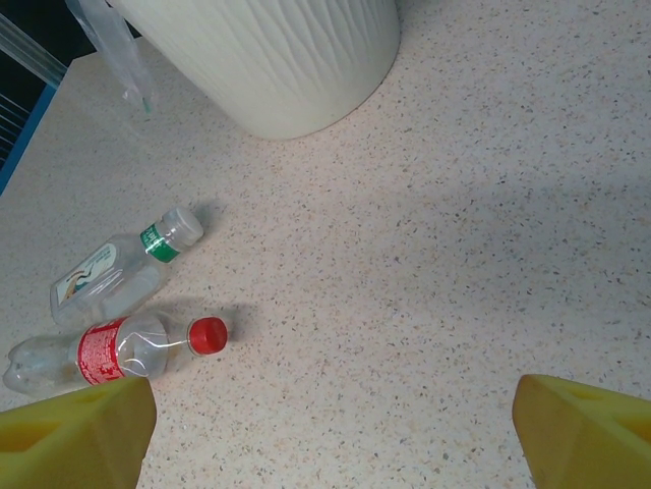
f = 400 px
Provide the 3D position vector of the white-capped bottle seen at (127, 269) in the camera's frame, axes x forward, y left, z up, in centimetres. (38.2, 19.2, -2.0)
